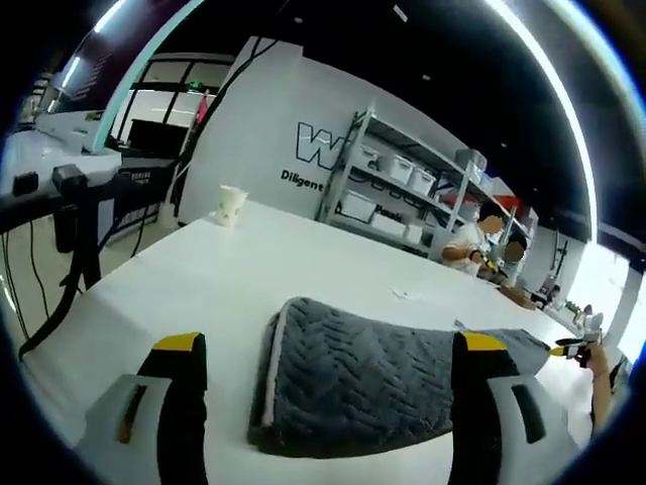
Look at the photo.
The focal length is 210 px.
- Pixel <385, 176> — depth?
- 202.2 cm
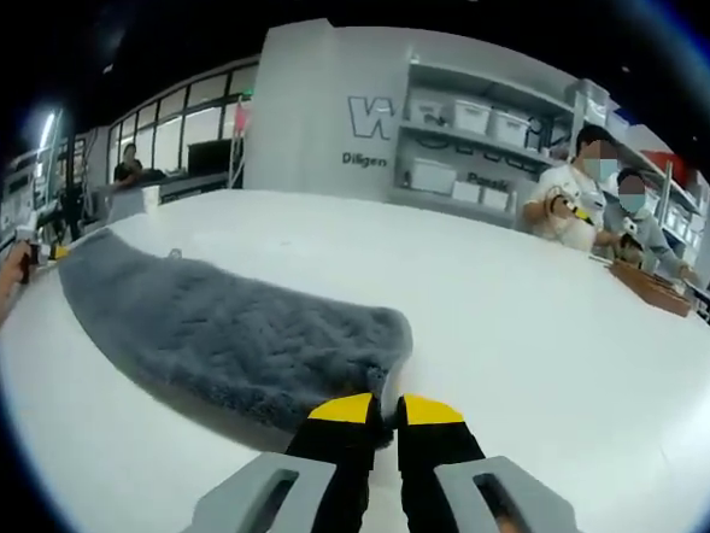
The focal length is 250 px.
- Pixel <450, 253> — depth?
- 46.0 cm
